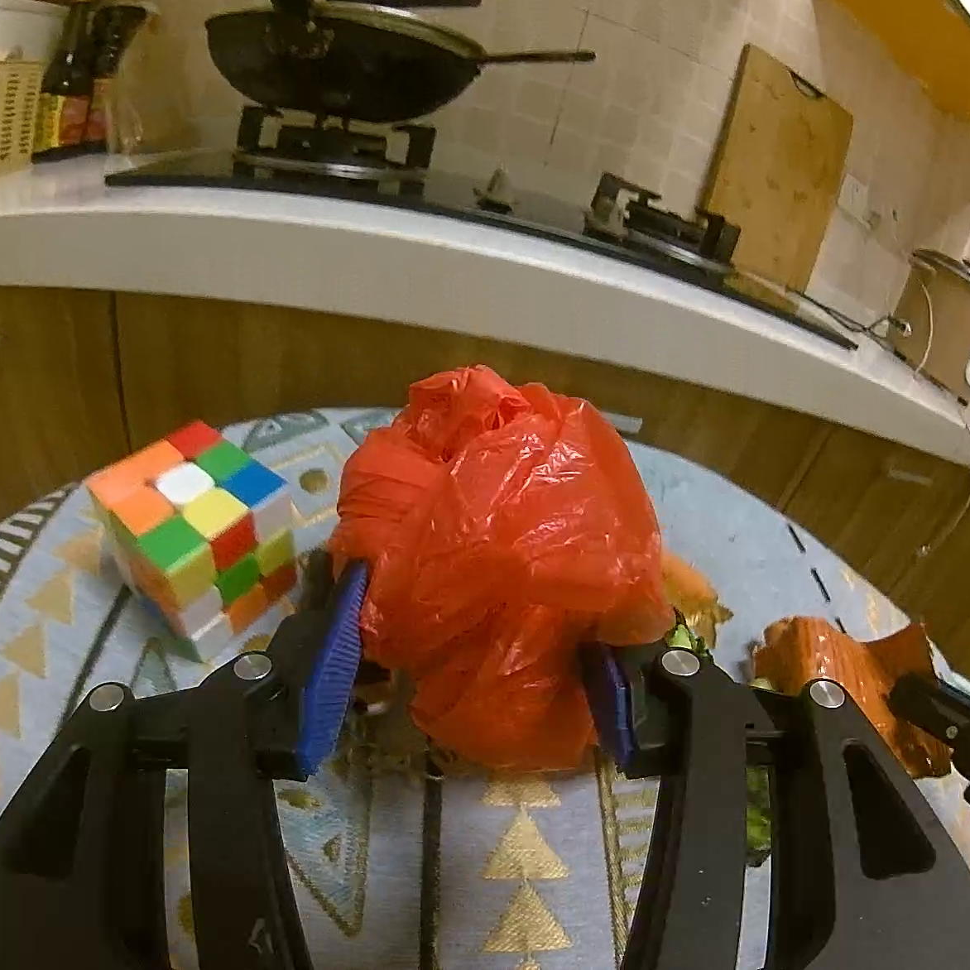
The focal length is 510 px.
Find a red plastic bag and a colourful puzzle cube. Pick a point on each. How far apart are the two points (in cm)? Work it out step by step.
Red plastic bag: at (499, 512), depth ≈ 10.2 cm
Colourful puzzle cube: at (200, 520), depth ≈ 14.4 cm
Offset across the image ≈ 9.1 cm
Depth offset = 14.4 − 10.2 = 4.2 cm
Straight-line distance = √(offset across the image² + depth offset²) = √(9.1² + 4.2²) = 10.0 cm
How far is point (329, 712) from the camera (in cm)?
7.4
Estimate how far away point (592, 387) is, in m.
0.34
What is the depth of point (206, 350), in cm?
28.9
